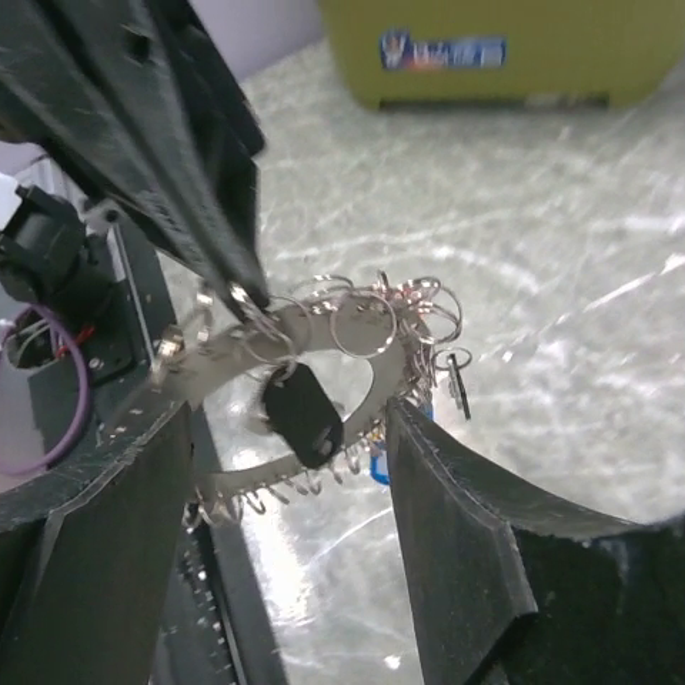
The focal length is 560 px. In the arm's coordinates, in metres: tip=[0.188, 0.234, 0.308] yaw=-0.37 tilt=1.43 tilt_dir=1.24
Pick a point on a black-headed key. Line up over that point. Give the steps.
Black-headed key: pixel (300, 413)
Where the gripper would land: (323, 460)
Error right in the picture ≈ -0.005 m
Error up in the picture ≈ 0.012 m
Picture right, in the arm's axes = (cos(yaw), sin(yaw)) = (cos(-0.37), sin(-0.37)) = (0.932, -0.362)
Picture up, in the arm's axes = (-sin(yaw), cos(yaw)) = (0.362, 0.932)
Move = error right · picture right + error up · picture up = -0.005 · (0.932, -0.362) + 0.012 · (0.362, 0.932) = (0.000, 0.013) m
New position = tip + move = (0.188, 0.234) + (0.000, 0.013) = (0.188, 0.247) m
Length of the move = √(0.000² + 0.013²) = 0.013 m
Lined up already (within 0.02 m)? 0.013 < 0.02, so yes
